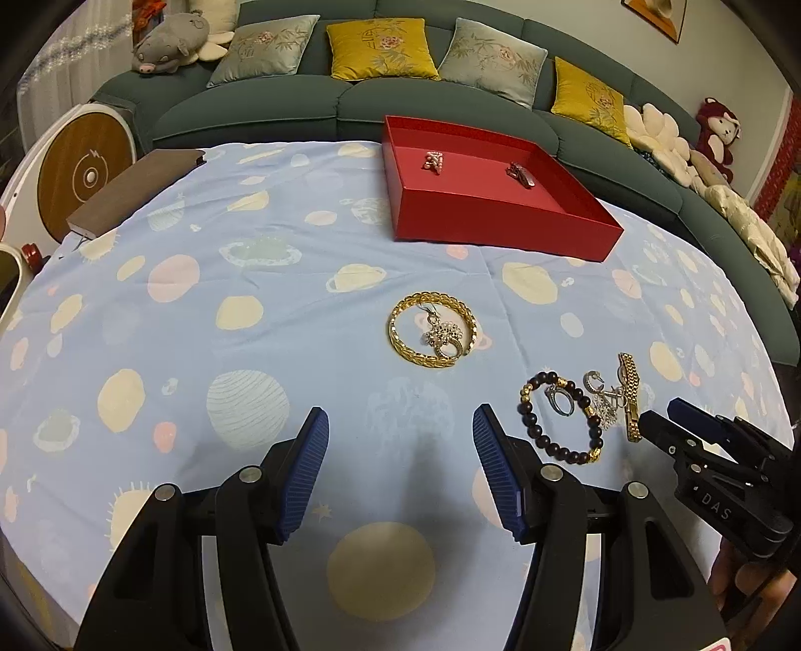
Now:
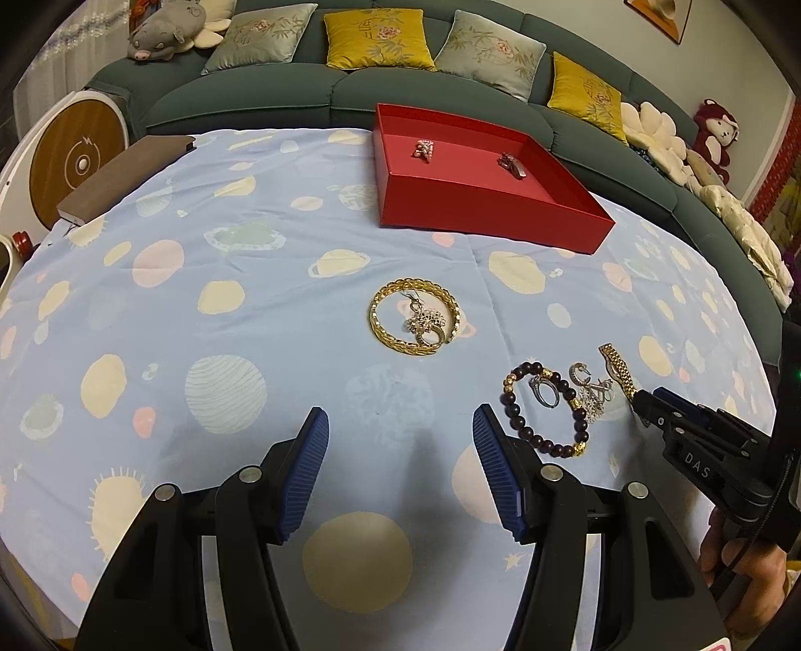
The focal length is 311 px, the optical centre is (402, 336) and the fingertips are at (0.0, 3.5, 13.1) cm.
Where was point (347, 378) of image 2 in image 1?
[367, 393]
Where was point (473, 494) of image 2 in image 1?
[487, 501]
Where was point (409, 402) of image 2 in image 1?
[428, 414]
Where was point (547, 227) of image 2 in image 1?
[557, 236]
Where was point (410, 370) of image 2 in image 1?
[428, 383]
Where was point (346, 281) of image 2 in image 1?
[363, 296]
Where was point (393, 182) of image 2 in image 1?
[407, 196]
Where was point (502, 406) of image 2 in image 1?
[519, 415]
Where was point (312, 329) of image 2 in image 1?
[331, 344]
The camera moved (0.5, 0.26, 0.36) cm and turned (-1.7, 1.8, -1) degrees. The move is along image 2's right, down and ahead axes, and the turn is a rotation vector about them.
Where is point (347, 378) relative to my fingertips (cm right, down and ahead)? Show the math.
Match in image 1: (367, 393)
Lens distortion: small
Corrected for the turn = (367, 393) rotated by (1.7, -1.8, 1) degrees = (356, 383)
Disparity in x = 356 - 347 = 9 px, too small to triangulate
Depth by eye ≈ 16.9 cm
Right of the camera = (x - centre x) × depth / focal length = (347 - 402) × 16.9 / 311 = -3.0 cm
Down from the camera = (y - centre y) × depth / focal length = (378 - 336) × 16.9 / 311 = 2.3 cm
Offset = (right, down, depth) - fingertips = (-3.0, 2.3, 16.9) - (0.0, 3.5, 13.1) = (-3.0, -1.2, 3.8) cm
Would closing now pinch that exact spot? no
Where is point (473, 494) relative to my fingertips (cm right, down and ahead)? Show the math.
Match in image 1: (487, 501)
Lens distortion: too large to triangulate
Depth by eye ≈ 14.3 cm
Right of the camera ≈ 3.7 cm
Down from the camera ≈ 8.1 cm
Offset = (right, down, depth) - fingertips = (3.7, 8.1, 14.3) - (0.0, 3.5, 13.1) = (3.7, 4.6, 1.2) cm
Would closing now pinch that exact spot? no
